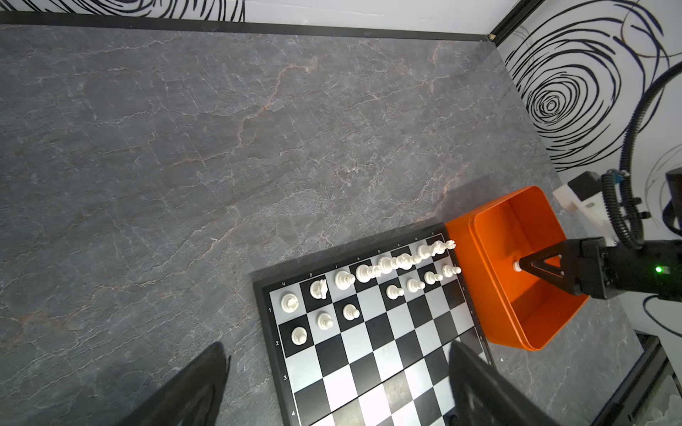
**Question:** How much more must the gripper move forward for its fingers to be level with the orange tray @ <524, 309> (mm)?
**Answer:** 220 millimeters.

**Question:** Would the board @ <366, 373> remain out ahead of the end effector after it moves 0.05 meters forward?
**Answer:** Yes.

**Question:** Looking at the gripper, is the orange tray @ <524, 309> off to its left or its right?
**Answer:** Right.

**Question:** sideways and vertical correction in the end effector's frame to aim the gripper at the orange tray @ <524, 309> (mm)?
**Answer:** Right 308 millimeters and down 213 millimeters.

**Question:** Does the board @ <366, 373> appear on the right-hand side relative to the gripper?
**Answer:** Yes.

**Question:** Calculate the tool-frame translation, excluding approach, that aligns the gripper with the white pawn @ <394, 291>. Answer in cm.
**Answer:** Right 7.2 centimeters and down 12.3 centimeters.

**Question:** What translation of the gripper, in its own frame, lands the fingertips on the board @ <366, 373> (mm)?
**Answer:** Right 33 millimeters, down 178 millimeters and forward 103 millimeters.

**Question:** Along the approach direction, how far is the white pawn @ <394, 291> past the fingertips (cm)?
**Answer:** 16.4 centimeters.

